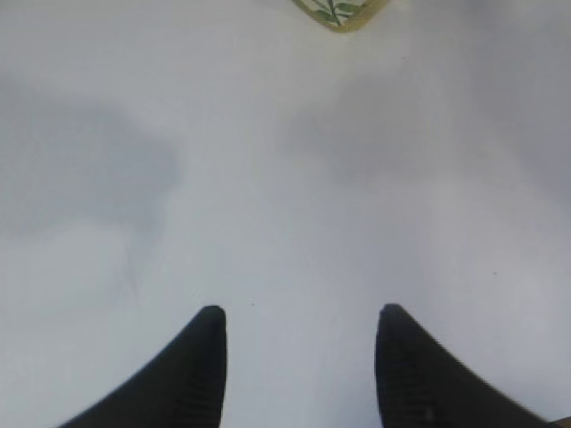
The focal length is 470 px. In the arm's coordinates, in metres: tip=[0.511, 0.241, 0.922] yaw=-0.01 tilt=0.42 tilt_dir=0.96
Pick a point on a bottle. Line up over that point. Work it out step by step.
Bottle: pixel (337, 21)
Spot straight below the gripper: (237, 265)
Offset right in the image: about 0.047 m
Offset up in the image: about 0.125 m
Image right, in the arm's axes = (cos(yaw), sin(yaw)) = (cos(-0.01), sin(-0.01)) = (1.000, -0.010)
Image up, in the arm's axes = (-sin(yaw), cos(yaw)) = (0.010, 1.000)
Move = offset right * image right + offset up * image up = 0.047 * (1.000, -0.010) + 0.125 * (0.010, 1.000) = (0.048, 0.125) m
Target = tip + move = (0.511, 0.241) + (0.048, 0.125) = (0.559, 0.366) m
Length of the move = sqrt(0.048^2 + 0.125^2) = 0.134 m
Lined up already (within 0.02 m)? 0.134 >= 0.02, so no
